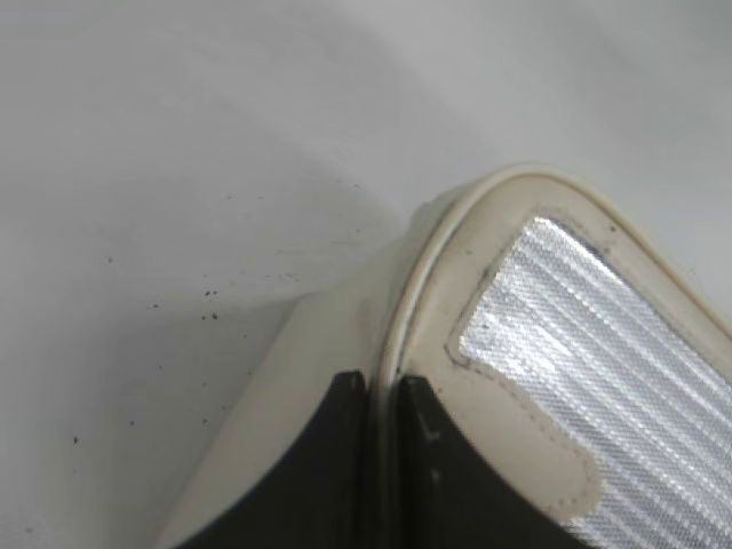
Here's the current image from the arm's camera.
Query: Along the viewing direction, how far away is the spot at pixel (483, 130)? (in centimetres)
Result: Approx. 32.2 centimetres.
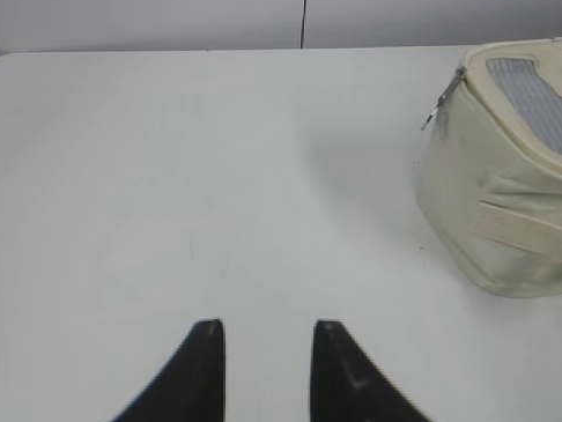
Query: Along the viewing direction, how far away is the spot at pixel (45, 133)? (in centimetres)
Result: Approx. 56.8 centimetres.
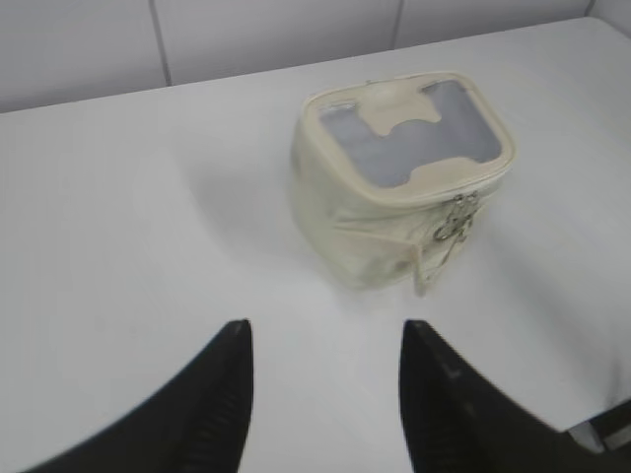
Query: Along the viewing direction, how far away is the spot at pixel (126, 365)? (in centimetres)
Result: Approx. 41.4 centimetres.
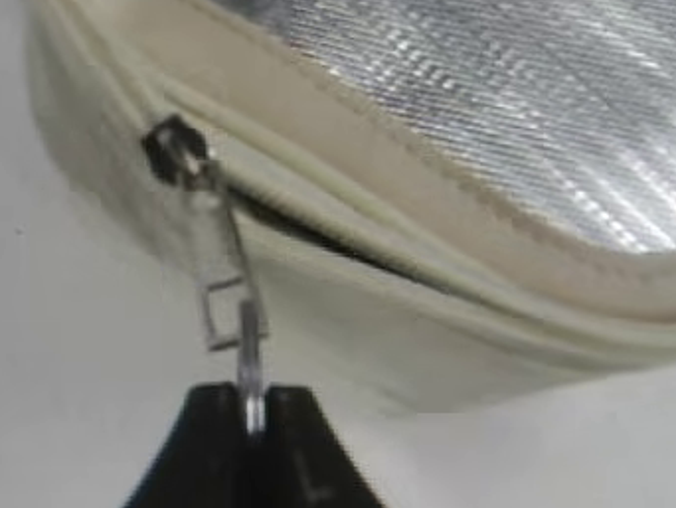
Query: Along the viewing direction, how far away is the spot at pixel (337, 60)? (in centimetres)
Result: Approx. 15.3 centimetres.
